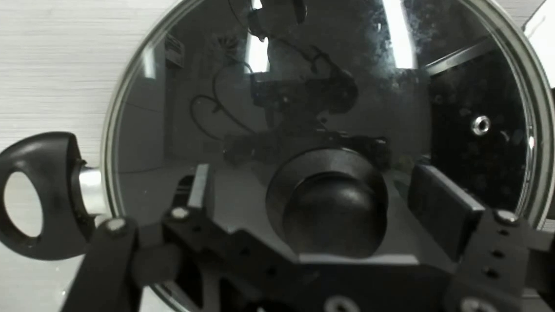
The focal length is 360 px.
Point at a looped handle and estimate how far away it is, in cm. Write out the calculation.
Pixel: (42, 156)
Edges: (25, 138), (45, 259)
Size in the image = √((45 − 25)² + (259 − 138)²) = 123 px
True size ≈ 7.9 cm
Depth = focal length × true size / size in the image = 360 × 7.9 / 123 = 23.1 cm
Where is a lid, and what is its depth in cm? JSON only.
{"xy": [361, 56], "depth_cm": 17.6}
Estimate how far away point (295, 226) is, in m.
0.159
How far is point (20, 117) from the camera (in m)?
0.312
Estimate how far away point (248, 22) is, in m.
0.182
